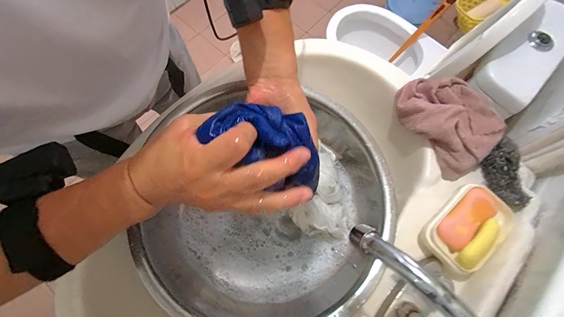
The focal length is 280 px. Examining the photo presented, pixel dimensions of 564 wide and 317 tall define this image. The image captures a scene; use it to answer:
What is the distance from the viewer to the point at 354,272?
47.7 centimetres

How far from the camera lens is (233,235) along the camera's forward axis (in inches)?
18.92

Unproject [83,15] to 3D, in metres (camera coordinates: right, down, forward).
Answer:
(-0.142, -0.102, 0.203)

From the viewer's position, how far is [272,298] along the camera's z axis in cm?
44.8

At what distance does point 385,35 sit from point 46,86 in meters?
1.20

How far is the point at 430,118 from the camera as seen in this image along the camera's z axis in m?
0.44

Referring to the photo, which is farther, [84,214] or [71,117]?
[71,117]

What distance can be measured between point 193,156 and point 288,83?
158mm

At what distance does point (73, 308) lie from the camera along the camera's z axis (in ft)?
1.28

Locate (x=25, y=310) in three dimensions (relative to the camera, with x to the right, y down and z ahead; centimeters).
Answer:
(-77.3, 46.0, 85.4)

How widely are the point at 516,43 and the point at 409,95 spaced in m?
0.48

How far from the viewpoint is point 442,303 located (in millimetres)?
204

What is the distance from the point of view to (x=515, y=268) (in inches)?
14.92

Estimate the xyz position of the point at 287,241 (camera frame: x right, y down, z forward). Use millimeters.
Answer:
(9, 142, 482)

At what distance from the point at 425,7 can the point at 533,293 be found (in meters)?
1.35

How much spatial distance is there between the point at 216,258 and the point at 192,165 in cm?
29.3

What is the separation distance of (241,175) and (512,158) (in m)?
0.43

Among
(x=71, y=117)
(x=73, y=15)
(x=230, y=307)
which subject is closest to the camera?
(x=73, y=15)

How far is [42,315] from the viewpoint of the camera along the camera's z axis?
2.875ft

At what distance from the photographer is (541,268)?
34.9 cm

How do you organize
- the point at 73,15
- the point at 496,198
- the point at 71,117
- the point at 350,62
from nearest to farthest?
the point at 73,15
the point at 71,117
the point at 496,198
the point at 350,62

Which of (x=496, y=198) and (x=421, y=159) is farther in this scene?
(x=421, y=159)

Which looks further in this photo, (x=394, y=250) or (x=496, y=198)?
(x=496, y=198)
